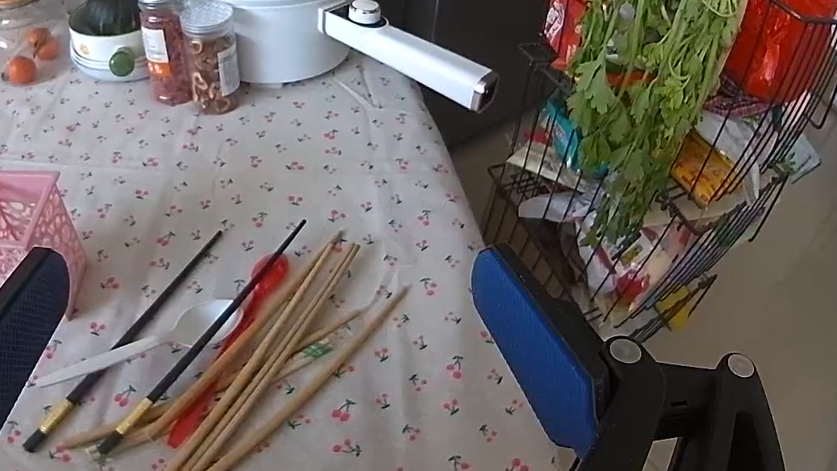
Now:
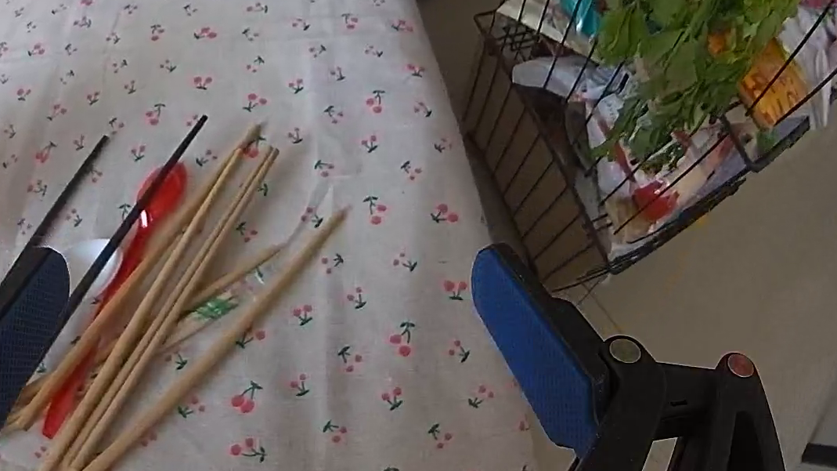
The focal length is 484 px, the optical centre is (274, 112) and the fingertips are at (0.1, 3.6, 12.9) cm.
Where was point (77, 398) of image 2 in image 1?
[201, 417]
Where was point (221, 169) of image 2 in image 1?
[316, 259]
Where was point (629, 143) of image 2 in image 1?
[605, 235]
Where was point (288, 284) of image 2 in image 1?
[369, 334]
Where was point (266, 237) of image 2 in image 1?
[351, 304]
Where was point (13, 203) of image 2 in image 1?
[137, 273]
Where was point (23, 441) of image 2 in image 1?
[142, 454]
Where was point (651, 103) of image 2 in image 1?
[616, 198]
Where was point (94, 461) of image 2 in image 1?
[212, 467]
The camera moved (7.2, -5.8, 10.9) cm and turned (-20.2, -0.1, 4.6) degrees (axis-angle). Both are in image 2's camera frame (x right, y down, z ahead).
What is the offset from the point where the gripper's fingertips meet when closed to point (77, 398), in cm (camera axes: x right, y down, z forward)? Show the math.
Match in image 1: (201, 417)
Lens distortion: noticeable, but triangulation still works here
Corrected for the turn = (201, 417) rotated by (20.2, 0.1, -4.6) degrees = (227, 219)
Disparity in y = 219 − 398 = -179 px
Pixels from centre = 219 − 112 = 107 px
Depth = (focal length × move down − pixels from centre × move ahead) ÷ disparity = (484 × (-5.8) − 107 × 10.9) ÷ (-179) = (-2807.2 − 1166.3) ÷ (-179) = -3973.5 ÷ (-179) = 22.2 cm
Right of the camera ≈ -11.2 cm
Down from the camera ≈ 16.2 cm
Offset = (right, down, depth) − fingertips = (-11.2, 16.2, 22.2) − (0.1, 3.6, 12.9) = (-11.3, 12.6, 9.3) cm
Is that point where the fingertips would close? no
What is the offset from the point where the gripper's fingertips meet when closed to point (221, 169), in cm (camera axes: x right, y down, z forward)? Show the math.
Match in image 1: (316, 259)
Lens distortion: small
Corrected for the turn = (316, 259) rotated by (20.2, 0.1, -4.6) degrees = (320, 81)
Disparity in x = 320 − 221 = 99 px
Pixels from centre = 320 − 274 = 46 px
Depth = (focal length × move right − pixels from centre × move ahead) ÷ disparity = (484 × 7.2 − 46 × 10.9) ÷ 99 = (3484.8 − 501.4) ÷ 99 = 2983.4 ÷ 99 = 30.1 cm
Right of the camera = (x − centre x) × depth ÷ focal length = (221 − 274) × 30.1 ÷ 484 = -3.3 cm
Down from the camera = (y − centre y) × depth ÷ focal length = (169 − 112) × 30.1 ÷ 484 = 3.5 cm
Offset = (right, down, depth) − fingertips = (-3.3, 3.5, 30.1) − (0.1, 3.6, 12.9) = (-3.4, -0.1, 17.2) cm
Is that point where the fingertips would close? no
